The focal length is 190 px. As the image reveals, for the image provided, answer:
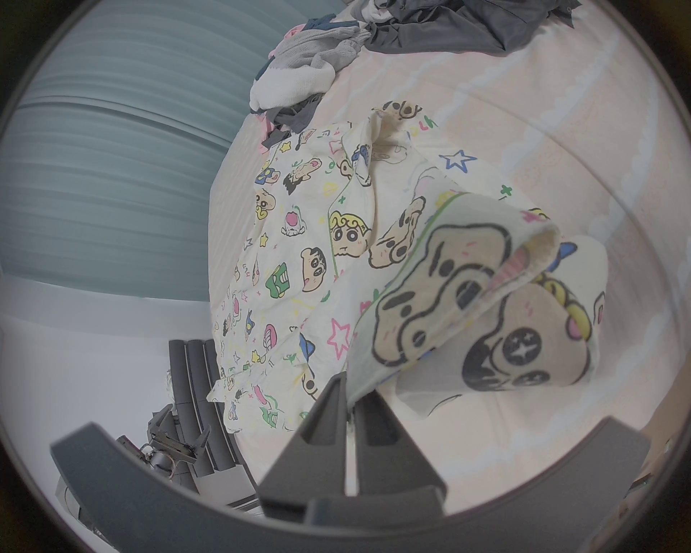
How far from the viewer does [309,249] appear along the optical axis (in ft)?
0.644

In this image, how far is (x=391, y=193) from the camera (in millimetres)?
135

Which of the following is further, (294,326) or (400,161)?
(294,326)

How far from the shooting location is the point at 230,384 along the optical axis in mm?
267

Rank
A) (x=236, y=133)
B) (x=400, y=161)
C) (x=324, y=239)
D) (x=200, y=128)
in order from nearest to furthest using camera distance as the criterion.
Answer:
(x=400, y=161) → (x=324, y=239) → (x=200, y=128) → (x=236, y=133)

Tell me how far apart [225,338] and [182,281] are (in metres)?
1.823

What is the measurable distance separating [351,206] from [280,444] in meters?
0.315

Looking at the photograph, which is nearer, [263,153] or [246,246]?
[246,246]

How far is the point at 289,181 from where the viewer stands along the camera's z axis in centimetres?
22.3

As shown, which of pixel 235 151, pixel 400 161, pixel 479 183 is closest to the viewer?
pixel 479 183

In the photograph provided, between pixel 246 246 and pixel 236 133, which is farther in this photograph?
pixel 236 133

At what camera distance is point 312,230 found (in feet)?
0.623

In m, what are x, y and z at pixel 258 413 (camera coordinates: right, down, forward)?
(-0.134, 0.212, 0.235)

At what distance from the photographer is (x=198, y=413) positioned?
107.2 centimetres

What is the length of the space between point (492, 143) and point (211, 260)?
79.4cm

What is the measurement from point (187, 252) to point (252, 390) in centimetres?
181.8

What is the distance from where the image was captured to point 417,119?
115mm

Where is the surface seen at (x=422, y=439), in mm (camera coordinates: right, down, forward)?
(54, 113, 99)

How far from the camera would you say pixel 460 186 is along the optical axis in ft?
0.342

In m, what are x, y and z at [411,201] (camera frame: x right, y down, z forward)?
(0.048, -0.054, 0.123)

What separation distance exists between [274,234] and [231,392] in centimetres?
27.1

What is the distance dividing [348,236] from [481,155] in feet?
0.398

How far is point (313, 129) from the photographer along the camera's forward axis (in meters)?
0.201
